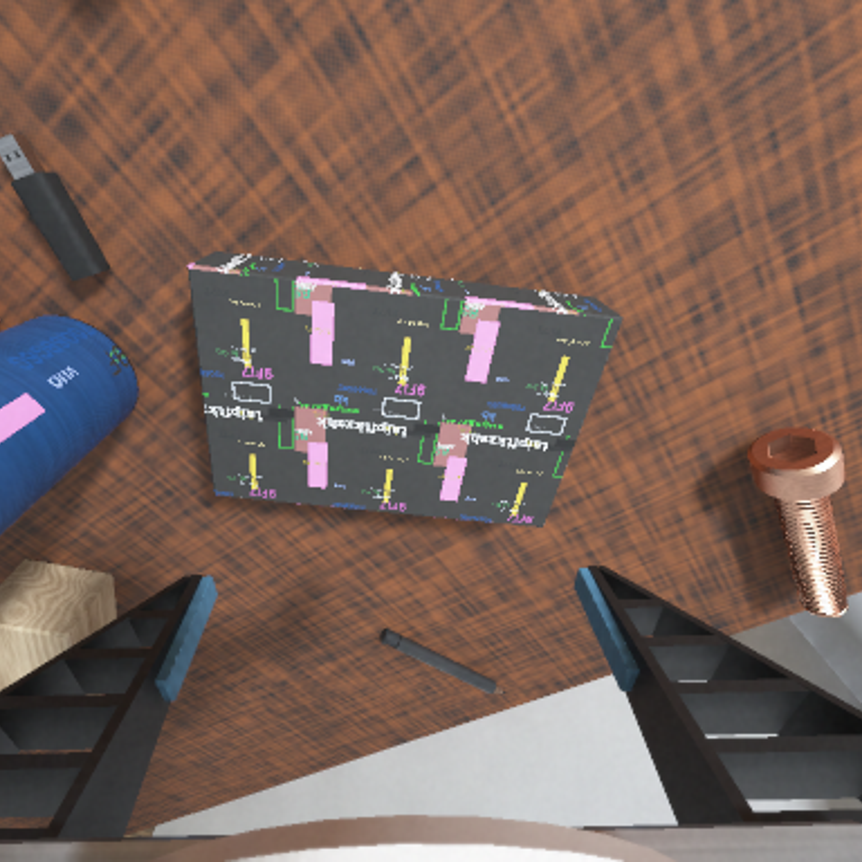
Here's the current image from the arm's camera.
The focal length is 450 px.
How does the arm need to move the fingertips, in the gripper frame, to reach the plug near [50, 209]? It needs 0.119 meters to the left, 0.059 meters up and 0.113 meters forward.
How far laterally do the gripper fingers have to travel to be aligned with pixel [257, 764]? Probably 0.116 meters to the left.
You're trying to reach the bolt near [804, 512]. Move left or right? Right for the bolt near [804, 512].
Would a 0.2 meters advance of the TCP along its approach vector fall short of the pen near [438, 661]? (Y/N) N.
How far is the block near [39, 616] laterally from where the fingertips are? Maybe 0.185 meters to the left.
